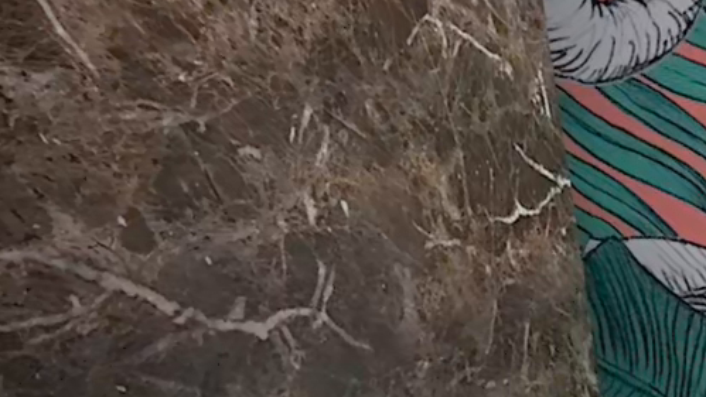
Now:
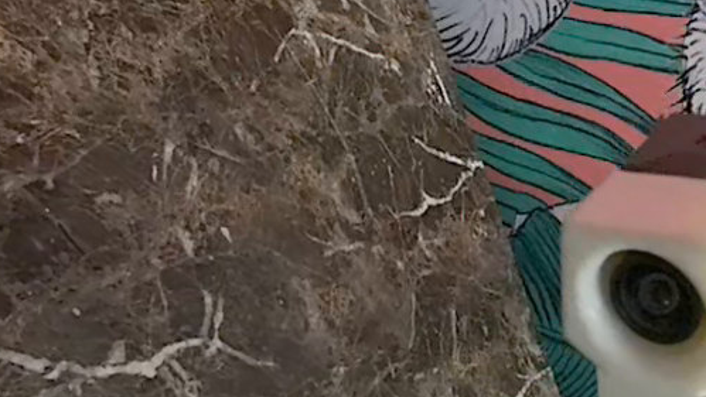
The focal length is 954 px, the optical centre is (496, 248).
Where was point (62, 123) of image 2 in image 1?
[220, 69]
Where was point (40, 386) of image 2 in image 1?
[168, 329]
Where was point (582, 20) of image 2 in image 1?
[690, 59]
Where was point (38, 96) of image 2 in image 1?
[203, 38]
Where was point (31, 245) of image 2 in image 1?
[178, 185]
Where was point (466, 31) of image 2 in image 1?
[572, 47]
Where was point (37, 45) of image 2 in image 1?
out of view
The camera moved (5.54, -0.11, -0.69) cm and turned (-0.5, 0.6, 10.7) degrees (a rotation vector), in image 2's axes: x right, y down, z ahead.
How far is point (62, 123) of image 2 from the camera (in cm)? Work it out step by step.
Same point in image 1: (220, 69)
Lens distortion: small, but non-square pixels can throw off triangulation
Depth by eye ≈ 42.3 cm
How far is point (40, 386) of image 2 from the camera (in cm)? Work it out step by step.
Same point in image 1: (168, 329)
Lens distortion: small, but non-square pixels can throw off triangulation
Depth by eye ≈ 37.1 cm
